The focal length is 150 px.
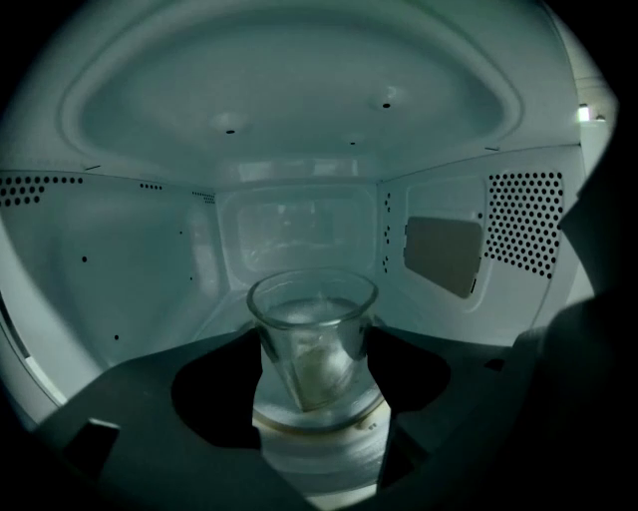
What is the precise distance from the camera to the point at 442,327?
13.8 centimetres

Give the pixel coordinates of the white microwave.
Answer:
[131, 280]

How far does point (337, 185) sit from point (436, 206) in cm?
15.3

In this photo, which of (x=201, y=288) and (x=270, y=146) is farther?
(x=201, y=288)

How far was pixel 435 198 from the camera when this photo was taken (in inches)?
5.46

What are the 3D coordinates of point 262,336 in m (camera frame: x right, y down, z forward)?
(-0.033, 0.049, 0.080)

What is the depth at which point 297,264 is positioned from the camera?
0.885 feet

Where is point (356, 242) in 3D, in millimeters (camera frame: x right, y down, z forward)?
(70, -23, 268)

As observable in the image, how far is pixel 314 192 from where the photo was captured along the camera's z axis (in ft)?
0.778

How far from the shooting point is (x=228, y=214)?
22.9 cm

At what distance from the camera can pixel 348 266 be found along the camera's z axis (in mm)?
279

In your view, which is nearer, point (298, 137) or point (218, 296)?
point (298, 137)

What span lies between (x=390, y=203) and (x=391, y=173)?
4.9 centimetres

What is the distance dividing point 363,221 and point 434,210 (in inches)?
5.00

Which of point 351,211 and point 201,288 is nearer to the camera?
point 201,288

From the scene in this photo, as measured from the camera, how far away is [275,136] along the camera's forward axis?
0.375 ft

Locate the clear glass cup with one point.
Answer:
(312, 329)

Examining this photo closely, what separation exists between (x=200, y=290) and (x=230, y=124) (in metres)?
0.205

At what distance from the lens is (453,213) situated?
11.9cm
